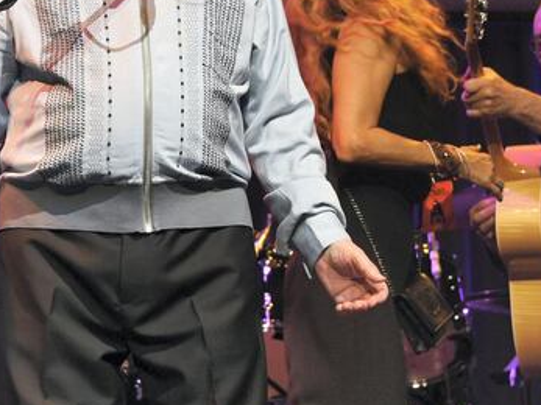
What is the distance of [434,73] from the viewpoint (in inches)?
152

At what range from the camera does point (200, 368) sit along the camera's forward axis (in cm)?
249

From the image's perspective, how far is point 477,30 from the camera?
4.74 m

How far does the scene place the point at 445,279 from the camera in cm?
539

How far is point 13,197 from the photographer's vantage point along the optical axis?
101 inches

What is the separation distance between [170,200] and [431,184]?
146 cm

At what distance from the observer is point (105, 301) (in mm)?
2497

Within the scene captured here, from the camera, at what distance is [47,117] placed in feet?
8.28

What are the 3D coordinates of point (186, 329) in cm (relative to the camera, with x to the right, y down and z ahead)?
(-13, 20, 250)

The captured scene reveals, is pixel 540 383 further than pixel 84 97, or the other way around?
pixel 540 383

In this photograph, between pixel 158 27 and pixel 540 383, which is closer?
pixel 158 27

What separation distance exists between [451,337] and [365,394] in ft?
6.47

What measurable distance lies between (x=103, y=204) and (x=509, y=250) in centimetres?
216

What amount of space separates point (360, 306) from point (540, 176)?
2.12 m

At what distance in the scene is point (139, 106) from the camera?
2519 millimetres

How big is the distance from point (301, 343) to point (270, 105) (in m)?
0.95

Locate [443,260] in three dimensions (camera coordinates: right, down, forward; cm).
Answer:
(58, 19, 540)

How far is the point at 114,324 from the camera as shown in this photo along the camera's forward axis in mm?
2517

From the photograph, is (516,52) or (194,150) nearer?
(194,150)

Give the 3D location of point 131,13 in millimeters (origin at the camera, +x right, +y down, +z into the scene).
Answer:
(-225, -308, 2593)

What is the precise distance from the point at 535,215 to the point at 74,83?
218 cm
